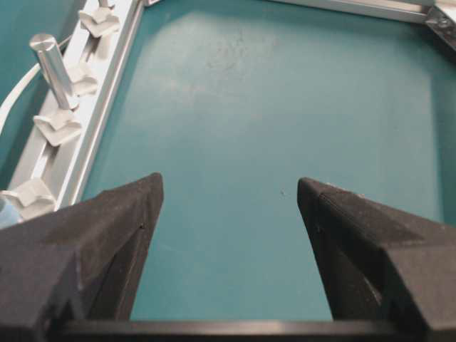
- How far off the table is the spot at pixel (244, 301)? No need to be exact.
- Its height is 0 inches.
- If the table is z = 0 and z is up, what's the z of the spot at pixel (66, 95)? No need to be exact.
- Its height is 2 inches.
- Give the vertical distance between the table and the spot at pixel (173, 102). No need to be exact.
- It's 0 inches up.
